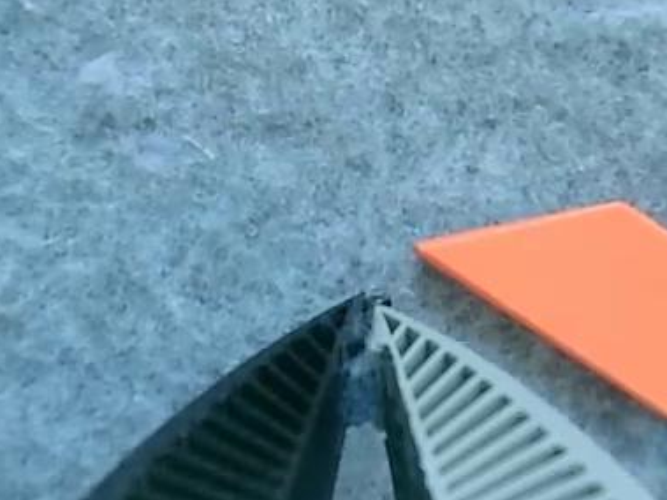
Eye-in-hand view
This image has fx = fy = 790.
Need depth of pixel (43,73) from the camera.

138mm

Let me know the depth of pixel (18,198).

137mm

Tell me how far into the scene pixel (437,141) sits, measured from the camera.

132mm

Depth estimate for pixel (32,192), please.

137mm

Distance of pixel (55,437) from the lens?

136mm

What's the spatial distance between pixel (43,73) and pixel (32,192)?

20mm

